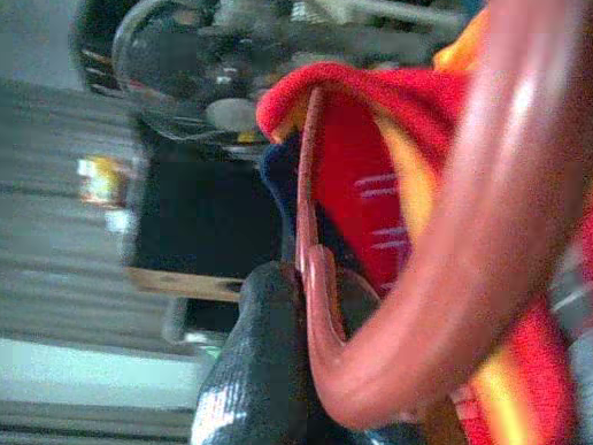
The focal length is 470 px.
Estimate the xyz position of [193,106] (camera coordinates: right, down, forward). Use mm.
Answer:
(-202, -227, 904)

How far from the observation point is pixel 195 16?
0.816 meters

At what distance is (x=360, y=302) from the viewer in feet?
0.239

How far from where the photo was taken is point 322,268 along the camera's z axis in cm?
8.0

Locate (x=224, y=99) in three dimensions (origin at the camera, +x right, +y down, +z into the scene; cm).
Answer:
(-13.3, -22.7, 85.8)

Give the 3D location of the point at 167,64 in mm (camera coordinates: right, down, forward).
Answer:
(-241, -293, 858)

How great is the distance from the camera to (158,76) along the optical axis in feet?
2.853

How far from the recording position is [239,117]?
88.4 centimetres

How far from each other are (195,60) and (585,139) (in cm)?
89.5

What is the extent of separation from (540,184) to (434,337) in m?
0.019

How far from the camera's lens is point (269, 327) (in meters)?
0.067

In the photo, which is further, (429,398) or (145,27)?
(145,27)

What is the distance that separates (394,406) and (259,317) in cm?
2.3

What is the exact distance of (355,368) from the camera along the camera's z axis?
60 mm

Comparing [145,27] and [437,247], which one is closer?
[437,247]

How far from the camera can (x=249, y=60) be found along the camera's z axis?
0.877 meters

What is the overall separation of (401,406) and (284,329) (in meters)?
0.019

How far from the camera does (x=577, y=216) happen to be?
0.156 ft

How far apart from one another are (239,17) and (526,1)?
33.85 inches

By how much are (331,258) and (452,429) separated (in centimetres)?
3.4

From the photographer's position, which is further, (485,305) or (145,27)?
(145,27)
